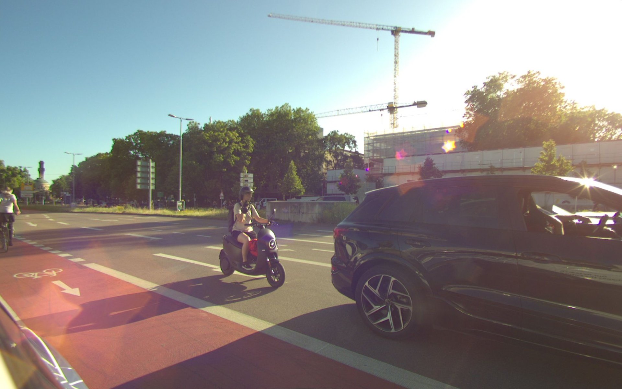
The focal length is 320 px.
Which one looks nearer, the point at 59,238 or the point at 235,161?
the point at 59,238

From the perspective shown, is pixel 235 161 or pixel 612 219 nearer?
pixel 612 219

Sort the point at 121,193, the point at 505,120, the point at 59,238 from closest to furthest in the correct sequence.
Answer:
the point at 59,238
the point at 505,120
the point at 121,193

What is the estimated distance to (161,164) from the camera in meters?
74.0

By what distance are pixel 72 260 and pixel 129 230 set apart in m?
8.37

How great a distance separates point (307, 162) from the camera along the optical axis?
79572 millimetres

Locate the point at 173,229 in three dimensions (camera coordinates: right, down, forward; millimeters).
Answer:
(-6684, 1746, 16303)

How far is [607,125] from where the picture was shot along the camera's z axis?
53.3 metres

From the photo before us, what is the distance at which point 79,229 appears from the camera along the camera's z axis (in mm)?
17301

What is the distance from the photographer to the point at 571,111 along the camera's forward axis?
45.6 metres

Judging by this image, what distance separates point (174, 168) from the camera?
66969 millimetres

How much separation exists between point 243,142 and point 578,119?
56.6 meters

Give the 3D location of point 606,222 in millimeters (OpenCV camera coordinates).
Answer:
(3159, 300, 3403)

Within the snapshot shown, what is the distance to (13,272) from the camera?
686cm

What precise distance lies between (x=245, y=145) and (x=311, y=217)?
6121 cm

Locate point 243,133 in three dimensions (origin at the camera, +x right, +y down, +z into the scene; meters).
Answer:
(-13.70, -12.75, 70.65)

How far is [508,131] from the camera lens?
51.2m

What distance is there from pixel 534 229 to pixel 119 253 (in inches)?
379

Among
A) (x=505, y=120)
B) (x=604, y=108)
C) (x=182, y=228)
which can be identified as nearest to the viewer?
(x=182, y=228)

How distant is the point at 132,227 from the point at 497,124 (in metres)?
52.1

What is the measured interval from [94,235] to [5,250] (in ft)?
12.6

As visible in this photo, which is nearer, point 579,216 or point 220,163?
point 579,216

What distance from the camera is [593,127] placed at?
5315 centimetres
